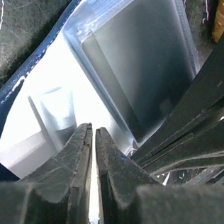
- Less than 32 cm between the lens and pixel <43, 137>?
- Yes
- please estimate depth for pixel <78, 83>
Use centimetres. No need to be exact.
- Depth: 15 cm.
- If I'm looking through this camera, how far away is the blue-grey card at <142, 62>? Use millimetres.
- Maybe 160 mm.
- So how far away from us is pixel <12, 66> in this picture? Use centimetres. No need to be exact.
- Roughly 13 cm.
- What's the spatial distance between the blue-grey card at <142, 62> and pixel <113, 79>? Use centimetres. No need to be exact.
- About 2 cm apart.
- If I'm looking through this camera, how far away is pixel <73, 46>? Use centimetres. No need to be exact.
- I'd estimate 14 cm.
